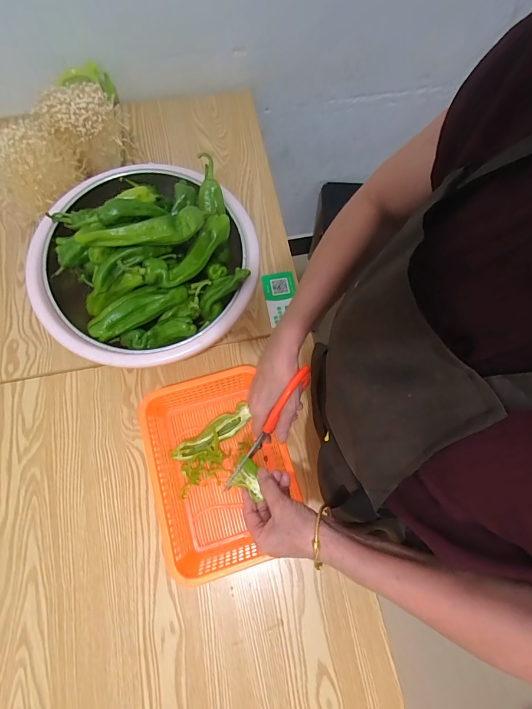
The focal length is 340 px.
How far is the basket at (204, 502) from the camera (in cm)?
54.2
